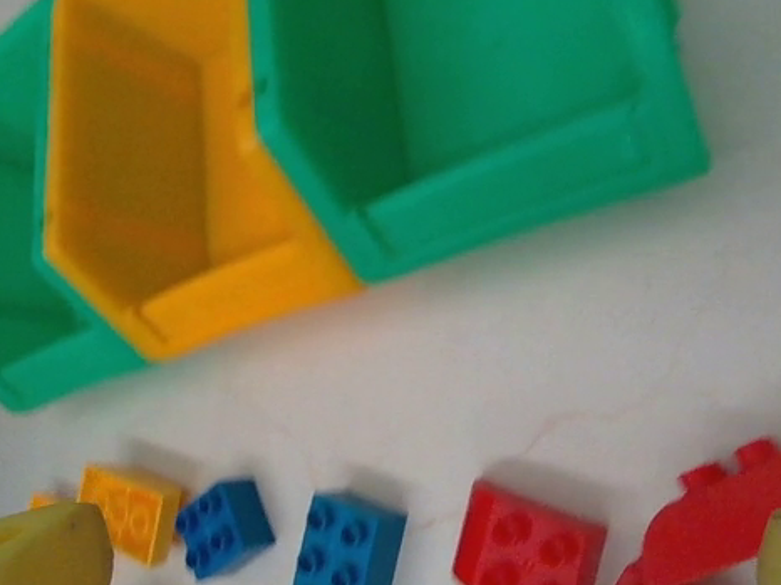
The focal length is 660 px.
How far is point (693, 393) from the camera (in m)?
0.201
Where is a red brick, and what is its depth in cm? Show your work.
Pixel: (530, 552)
Edge pixels: (462, 535), (594, 583)
Span in the image = sqrt((594 - 462)^2 + (583 - 535)^2) = 140 px
Physical span: about 4.4 cm
Depth = focal length * physical span / span in the image = 660 * 4.4 / 140 = 20.7 cm
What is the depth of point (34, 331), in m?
0.360
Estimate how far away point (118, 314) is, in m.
0.279
